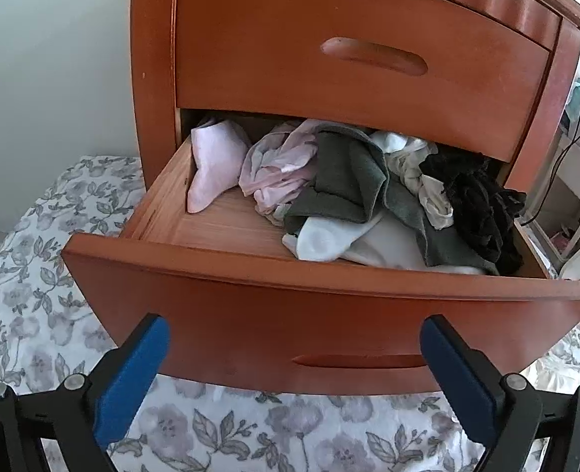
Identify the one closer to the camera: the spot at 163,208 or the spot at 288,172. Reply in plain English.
Of the spot at 163,208 and the spot at 288,172, the shallower in depth is the spot at 163,208.
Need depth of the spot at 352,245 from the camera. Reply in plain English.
From where the picture was taken, the spot at 352,245 is about 28.1 cm away.
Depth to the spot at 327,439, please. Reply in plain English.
The camera sees the spot at 327,439 at a depth of 30.6 cm.
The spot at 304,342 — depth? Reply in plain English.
The picture puts the spot at 304,342 at a depth of 17.3 cm.
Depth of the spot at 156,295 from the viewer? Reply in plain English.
From the viewpoint of this photo, the spot at 156,295 is 14.9 cm away.
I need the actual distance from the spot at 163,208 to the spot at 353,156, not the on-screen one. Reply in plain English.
Taking depth into account, the spot at 163,208 and the spot at 353,156 are 17.5 cm apart.
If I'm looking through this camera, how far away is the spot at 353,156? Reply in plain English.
The spot at 353,156 has a depth from the camera of 27.0 cm.
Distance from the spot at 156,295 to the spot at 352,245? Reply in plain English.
Taking depth into account, the spot at 352,245 and the spot at 156,295 are 18.5 cm apart.
